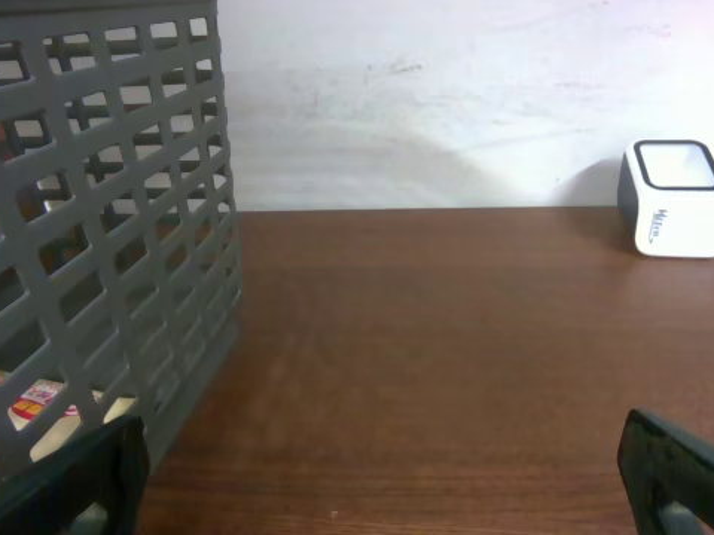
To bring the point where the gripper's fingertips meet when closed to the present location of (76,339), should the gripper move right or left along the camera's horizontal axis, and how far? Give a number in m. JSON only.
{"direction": "left", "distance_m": 0.122}

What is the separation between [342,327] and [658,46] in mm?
451

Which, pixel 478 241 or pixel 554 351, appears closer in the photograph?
pixel 554 351

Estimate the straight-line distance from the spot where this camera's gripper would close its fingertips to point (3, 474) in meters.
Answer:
0.16

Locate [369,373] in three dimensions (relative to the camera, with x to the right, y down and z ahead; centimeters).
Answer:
(1.0, 8.0, 36.5)

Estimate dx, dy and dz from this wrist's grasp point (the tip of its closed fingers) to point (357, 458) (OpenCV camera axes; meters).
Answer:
(-0.004, 0.084, 0.203)

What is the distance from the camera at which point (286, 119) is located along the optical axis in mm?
603

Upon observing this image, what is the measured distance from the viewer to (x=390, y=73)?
0.56m

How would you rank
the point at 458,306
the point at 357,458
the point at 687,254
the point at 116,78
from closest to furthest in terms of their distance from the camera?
the point at 116,78, the point at 357,458, the point at 458,306, the point at 687,254

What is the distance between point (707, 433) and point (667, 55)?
0.41m

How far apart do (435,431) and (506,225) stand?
328mm

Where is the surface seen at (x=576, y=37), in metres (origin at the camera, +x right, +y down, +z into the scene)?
(0.238, -0.249, 0.506)

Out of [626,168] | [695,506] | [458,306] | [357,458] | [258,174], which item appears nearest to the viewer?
[695,506]

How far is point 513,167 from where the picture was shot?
588 mm

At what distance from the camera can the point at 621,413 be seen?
306 millimetres

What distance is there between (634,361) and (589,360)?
32mm

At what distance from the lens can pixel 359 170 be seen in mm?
622

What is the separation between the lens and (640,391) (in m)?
0.32

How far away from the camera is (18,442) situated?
18.3cm

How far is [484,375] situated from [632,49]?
40.7 cm

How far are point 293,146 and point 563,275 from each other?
0.36 metres

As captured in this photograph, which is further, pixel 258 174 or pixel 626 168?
pixel 258 174

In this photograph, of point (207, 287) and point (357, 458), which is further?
point (207, 287)

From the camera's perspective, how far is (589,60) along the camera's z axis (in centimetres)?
51.5

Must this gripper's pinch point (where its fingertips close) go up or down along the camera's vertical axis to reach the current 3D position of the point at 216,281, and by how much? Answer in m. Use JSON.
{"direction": "up", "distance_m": 0.024}

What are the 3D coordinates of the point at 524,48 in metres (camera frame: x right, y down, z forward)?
(0.185, -0.242, 0.520)

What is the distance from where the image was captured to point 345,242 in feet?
1.83
